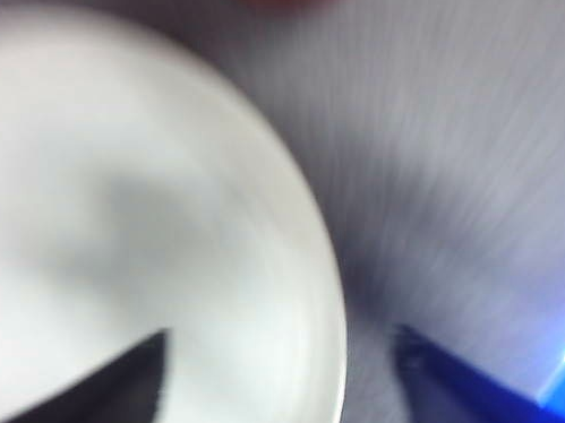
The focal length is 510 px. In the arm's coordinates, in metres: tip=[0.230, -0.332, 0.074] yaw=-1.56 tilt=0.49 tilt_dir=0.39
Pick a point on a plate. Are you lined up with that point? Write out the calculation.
Plate: at (106, 197)
Where the gripper would land: (310, 329)
Gap right in the image ~ -0.076 m
Gap up in the image ~ 0.050 m
Image right, in the arm's axes = (cos(yaw), sin(yaw)) = (cos(-1.56), sin(-1.56)) = (0.011, -1.000)
Image up, in the arm's axes = (-sin(yaw), cos(yaw)) = (1.000, 0.011)
Move = gap right * image right + gap up * image up = -0.076 * (0.011, -1.000) + 0.050 * (1.000, 0.011) = (0.049, 0.077) m
Target = tip + move = (0.230, -0.332) + (0.049, 0.077) = (0.279, -0.255) m
Length of the move = sqrt(0.049**2 + 0.077**2) = 0.091 m
Lined up (within 0.02 m)? 0.091 >= 0.02, so no
